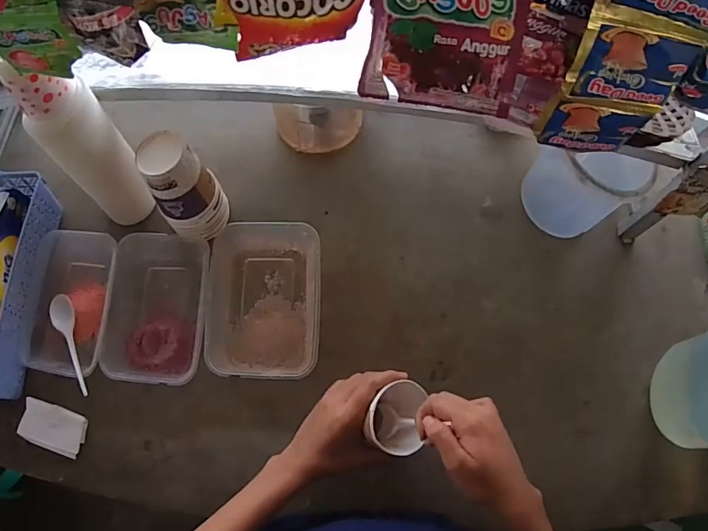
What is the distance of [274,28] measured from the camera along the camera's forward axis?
0.19 meters

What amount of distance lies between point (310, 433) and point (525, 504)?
20.3cm

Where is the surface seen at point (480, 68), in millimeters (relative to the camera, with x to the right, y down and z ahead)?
(60, -94, 214)

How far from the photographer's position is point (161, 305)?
1.759 ft

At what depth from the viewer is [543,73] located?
27.4cm

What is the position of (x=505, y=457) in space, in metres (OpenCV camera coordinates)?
(0.122, 0.152, 0.356)

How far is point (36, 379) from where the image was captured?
0.49 meters

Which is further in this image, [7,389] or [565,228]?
[565,228]

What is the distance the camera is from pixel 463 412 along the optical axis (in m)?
0.37

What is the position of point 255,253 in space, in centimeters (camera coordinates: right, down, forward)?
(-11.5, -1.4, 56.4)

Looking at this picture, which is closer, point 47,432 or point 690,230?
point 47,432

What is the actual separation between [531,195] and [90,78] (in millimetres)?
527

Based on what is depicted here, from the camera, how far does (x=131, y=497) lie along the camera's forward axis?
18.29 inches

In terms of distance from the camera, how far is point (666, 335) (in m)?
0.56

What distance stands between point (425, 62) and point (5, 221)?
564mm

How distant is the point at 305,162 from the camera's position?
2.015ft

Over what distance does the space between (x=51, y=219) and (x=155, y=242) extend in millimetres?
155

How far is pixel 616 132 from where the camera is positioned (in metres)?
0.33

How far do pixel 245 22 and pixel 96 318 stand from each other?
1.491 ft

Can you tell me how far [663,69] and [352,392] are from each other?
1.180 ft
